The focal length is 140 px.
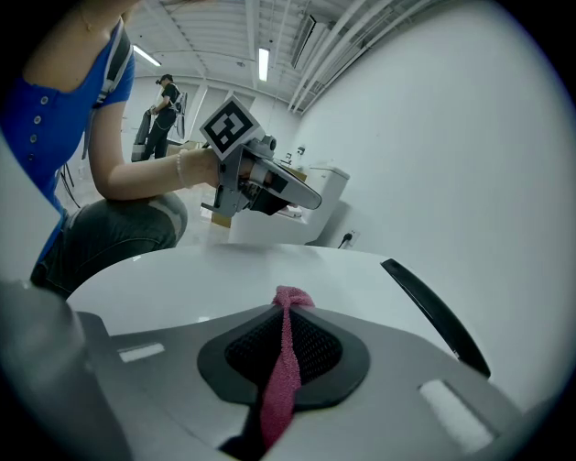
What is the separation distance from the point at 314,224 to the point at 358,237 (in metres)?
0.248

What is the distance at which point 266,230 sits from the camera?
751 millimetres

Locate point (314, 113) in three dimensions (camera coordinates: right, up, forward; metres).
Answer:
(0.538, 2.385, 2.307)

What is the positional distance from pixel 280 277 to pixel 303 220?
0.626m

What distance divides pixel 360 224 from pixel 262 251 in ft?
2.040

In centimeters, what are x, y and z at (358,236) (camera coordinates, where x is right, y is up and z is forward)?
(35.7, -3.1, 65.6)

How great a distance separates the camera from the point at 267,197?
233 mm

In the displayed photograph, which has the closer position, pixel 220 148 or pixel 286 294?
pixel 286 294

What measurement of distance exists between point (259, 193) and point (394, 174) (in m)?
0.654

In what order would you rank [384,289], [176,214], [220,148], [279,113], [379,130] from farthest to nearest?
[279,113] → [379,130] → [176,214] → [384,289] → [220,148]

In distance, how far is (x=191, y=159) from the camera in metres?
0.166

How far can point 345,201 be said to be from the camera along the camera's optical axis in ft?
2.722

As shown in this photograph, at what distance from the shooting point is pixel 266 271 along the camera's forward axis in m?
0.170

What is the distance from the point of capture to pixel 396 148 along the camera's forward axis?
1.734 feet

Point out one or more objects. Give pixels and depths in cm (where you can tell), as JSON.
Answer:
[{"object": "cloth", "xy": [280, 383]}, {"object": "lid", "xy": [197, 273], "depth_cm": 13.2}]

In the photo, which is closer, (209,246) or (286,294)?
(286,294)

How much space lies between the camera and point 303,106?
313.5cm

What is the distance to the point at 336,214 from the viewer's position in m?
0.886
